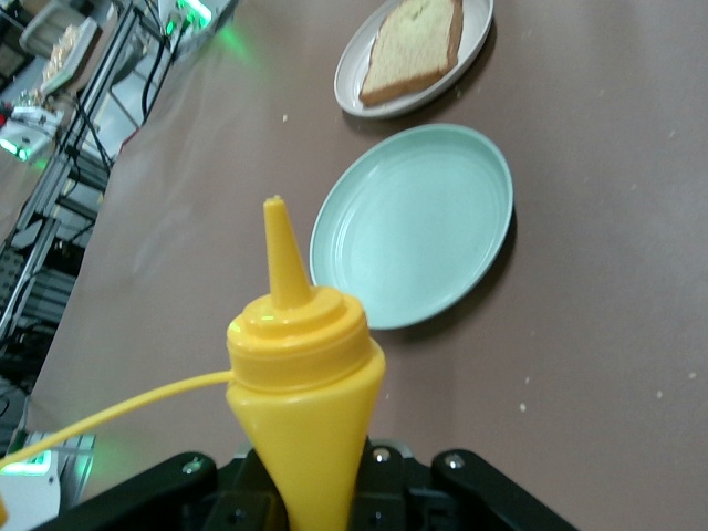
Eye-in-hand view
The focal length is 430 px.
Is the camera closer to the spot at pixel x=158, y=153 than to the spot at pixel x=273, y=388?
no
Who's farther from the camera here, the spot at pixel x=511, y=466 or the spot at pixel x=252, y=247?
the spot at pixel x=252, y=247
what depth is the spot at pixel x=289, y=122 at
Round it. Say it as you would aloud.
sixty centimetres
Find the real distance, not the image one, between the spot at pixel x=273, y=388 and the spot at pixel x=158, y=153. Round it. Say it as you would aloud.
eighty-six centimetres
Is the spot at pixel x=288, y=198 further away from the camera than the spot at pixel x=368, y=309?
yes
